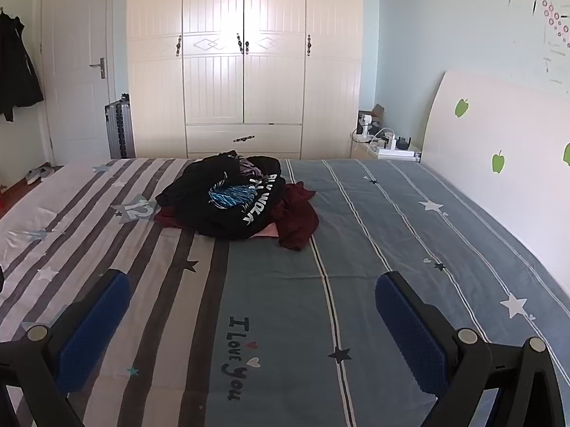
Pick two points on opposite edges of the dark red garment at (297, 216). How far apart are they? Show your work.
True span ≈ 13.8 cm
Opposite edges: (276, 205), (316, 227)
Apparent span = √((316 − 276)² + (227 − 205)²) = 46 px
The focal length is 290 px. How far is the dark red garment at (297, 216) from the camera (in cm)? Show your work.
Distance from the camera = focal length × true span ÷ apparent span = 290 × 13.8 ÷ 46 = 87.0 cm
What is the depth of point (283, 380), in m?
0.420
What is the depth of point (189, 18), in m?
1.612
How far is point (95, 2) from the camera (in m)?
1.942
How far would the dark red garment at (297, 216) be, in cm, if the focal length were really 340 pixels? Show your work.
Distance from the camera = focal length × true span ÷ apparent span = 340 × 13.8 ÷ 46 = 102.0 cm
